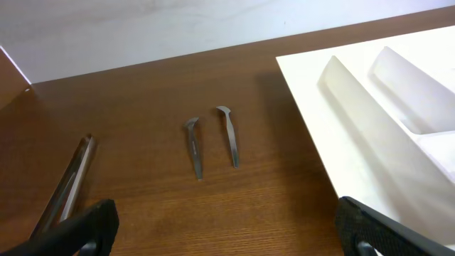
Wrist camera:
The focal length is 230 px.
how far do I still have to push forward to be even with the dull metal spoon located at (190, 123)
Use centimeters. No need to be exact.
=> Around 27 cm to go.
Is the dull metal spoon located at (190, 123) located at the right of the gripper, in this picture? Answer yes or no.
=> no
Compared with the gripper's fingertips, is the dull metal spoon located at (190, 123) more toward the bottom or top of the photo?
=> The dull metal spoon located at (190, 123) is nearer the top of the photo than the gripper's fingertips.
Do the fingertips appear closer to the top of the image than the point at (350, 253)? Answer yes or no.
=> Yes.
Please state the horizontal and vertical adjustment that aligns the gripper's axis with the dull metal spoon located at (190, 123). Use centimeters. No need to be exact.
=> Shift 6 cm to the left and 9 cm down.
